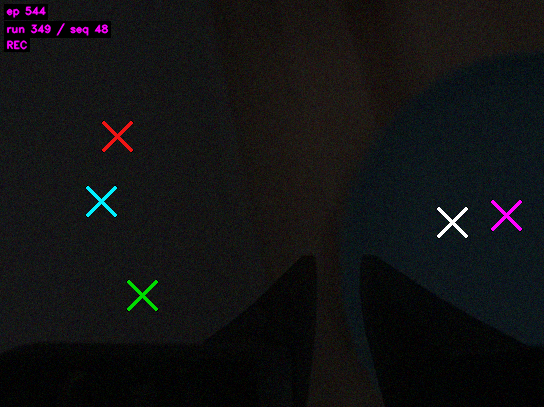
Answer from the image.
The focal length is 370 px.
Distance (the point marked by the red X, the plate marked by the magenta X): 25.2 centimetres
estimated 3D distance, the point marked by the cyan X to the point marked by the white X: 21.8 centimetres
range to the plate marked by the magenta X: 22.4 centimetres
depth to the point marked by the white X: 22.5 centimetres
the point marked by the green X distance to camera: 22.2 centimetres
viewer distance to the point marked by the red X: 23.7 centimetres
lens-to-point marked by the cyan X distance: 23.2 centimetres
